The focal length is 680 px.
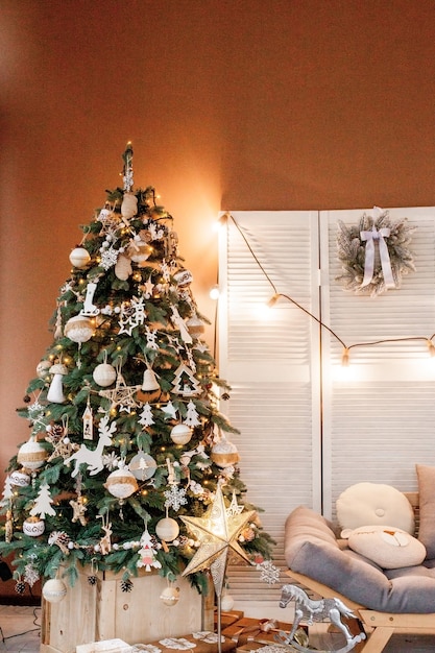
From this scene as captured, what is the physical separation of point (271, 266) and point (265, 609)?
6.15 ft

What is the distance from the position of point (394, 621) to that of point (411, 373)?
141cm

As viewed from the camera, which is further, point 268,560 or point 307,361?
point 307,361

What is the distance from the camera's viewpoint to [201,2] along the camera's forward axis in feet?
13.5

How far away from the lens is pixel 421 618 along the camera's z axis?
280cm

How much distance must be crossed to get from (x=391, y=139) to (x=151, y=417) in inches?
89.7

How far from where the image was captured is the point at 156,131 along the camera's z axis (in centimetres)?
405

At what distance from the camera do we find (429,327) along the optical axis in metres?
3.83

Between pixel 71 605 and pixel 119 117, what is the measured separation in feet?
8.79

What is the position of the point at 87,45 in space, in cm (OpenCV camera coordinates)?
(-78, -168, 409)

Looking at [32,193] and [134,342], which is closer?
[134,342]

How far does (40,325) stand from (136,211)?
1.16 meters

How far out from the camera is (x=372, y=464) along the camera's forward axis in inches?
148

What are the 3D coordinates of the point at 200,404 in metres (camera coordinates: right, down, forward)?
(-0.07, 0.34, 2.99)

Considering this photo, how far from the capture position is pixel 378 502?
346cm

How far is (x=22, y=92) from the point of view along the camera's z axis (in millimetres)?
4051

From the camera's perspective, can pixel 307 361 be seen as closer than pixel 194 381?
No

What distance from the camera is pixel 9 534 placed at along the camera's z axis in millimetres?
2830

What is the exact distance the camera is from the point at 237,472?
10.6ft

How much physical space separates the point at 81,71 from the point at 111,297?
1.77 meters

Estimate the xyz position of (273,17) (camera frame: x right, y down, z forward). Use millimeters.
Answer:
(337, -1849, 4090)
